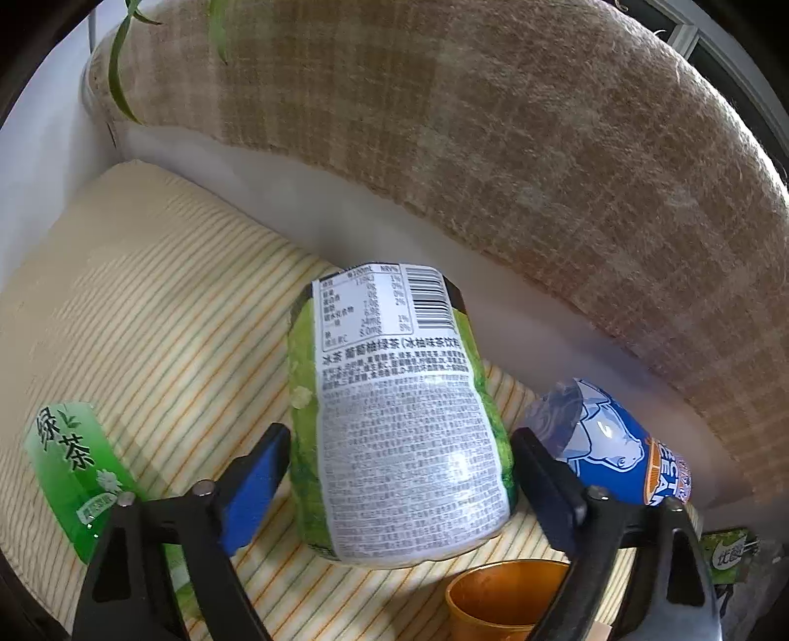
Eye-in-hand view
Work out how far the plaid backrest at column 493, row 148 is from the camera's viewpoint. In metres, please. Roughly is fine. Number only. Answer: 0.09
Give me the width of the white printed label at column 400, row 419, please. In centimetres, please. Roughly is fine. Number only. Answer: 5
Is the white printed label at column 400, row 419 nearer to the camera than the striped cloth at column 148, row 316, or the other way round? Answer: white printed label
